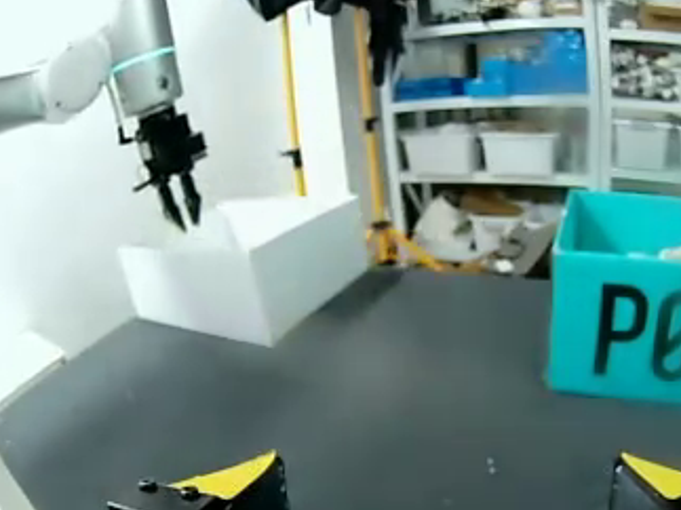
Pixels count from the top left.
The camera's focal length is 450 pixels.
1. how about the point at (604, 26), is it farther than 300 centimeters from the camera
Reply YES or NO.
NO
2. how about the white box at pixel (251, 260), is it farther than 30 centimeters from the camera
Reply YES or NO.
YES
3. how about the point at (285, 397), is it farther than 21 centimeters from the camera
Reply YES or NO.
YES
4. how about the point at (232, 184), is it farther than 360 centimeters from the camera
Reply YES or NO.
NO
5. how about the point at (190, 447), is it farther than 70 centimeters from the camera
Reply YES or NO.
NO
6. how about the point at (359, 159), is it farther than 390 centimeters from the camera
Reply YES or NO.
NO
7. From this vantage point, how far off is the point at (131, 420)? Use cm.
50.6
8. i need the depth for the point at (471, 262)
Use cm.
245.9
